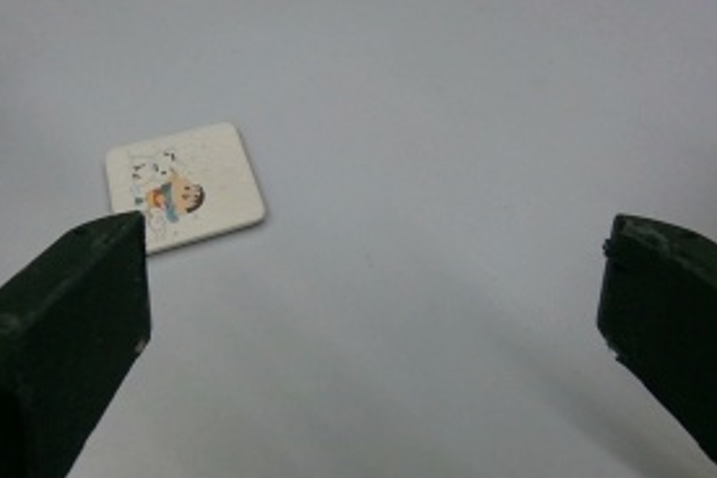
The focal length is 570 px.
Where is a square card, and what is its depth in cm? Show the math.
Location: (180, 177)
Endpoints: (111, 207), (251, 168)
Size in the image = sqrt((251 - 111)^2 + (207 - 168)^2) = 145 px
True size: about 5.8 cm
Distance from the camera = focal length * true size / size in the image = 570 * 5.8 / 145 = 22.8 cm
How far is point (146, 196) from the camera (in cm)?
22.6
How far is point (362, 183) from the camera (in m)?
0.237
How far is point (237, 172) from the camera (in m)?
0.235
